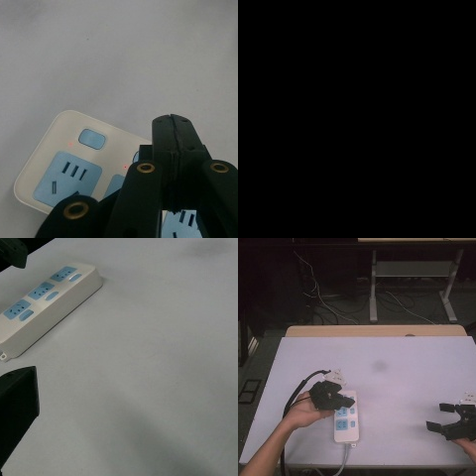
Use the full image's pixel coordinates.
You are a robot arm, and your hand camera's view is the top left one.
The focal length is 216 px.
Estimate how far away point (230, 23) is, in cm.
26.5
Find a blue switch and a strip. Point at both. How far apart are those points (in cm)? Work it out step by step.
Blue switch: at (90, 137), depth ≈ 15.8 cm
Strip: at (46, 169), depth ≈ 14.5 cm
Gap across the image ≈ 3.4 cm
Depth gap = 15.8 − 14.5 = 1.3 cm
Distance = √(gap across the image² + depth gap²) = √(3.4² + 1.3²) = 3.6 cm
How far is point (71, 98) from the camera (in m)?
0.199
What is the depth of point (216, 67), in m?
0.234
